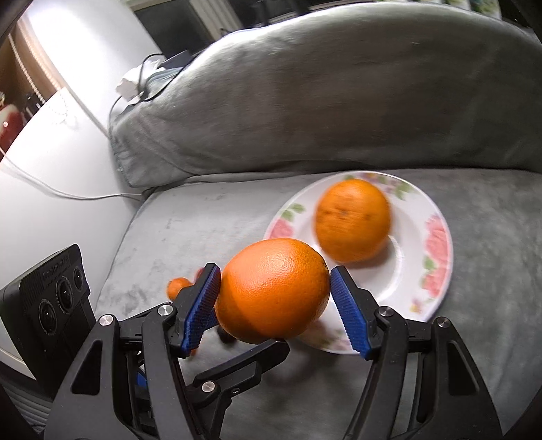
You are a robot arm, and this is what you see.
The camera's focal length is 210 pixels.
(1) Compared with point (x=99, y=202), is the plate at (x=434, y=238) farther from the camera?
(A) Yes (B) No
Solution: B
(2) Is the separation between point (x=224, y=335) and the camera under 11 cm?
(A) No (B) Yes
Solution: A
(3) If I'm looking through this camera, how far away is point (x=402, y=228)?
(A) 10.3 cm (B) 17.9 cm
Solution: B
